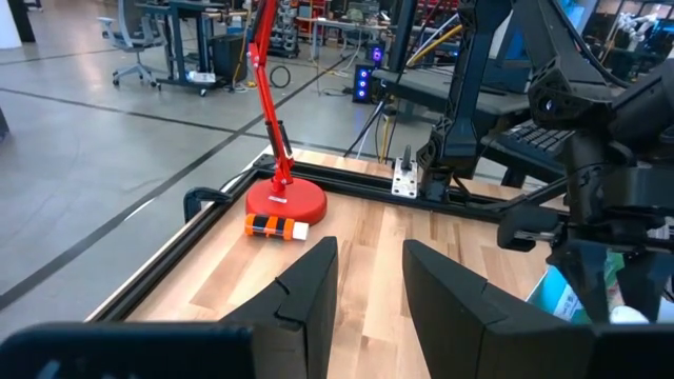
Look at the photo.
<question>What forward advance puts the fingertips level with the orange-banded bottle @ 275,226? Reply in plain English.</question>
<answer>The axial distance from the jaws to the orange-banded bottle @ 275,226 is 0.390 metres.</answer>
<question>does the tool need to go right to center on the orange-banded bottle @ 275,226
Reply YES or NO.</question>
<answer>NO.</answer>
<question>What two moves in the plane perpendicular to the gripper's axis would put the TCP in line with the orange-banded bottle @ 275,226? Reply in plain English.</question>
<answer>The in-plane displacement from the gripper axis to the orange-banded bottle @ 275,226 amounts to 0.113 metres left and 0.179 metres down.</answer>
